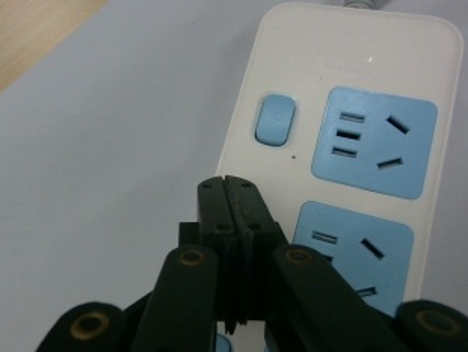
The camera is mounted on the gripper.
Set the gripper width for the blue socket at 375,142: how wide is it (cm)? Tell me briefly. 3.5 cm
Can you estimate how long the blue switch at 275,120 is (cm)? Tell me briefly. I make the blue switch at 275,120 about 1.8 cm.
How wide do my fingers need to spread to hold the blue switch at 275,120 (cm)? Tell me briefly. Probably around 1.2 cm.
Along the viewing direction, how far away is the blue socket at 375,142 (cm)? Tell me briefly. It's about 10.9 cm away.
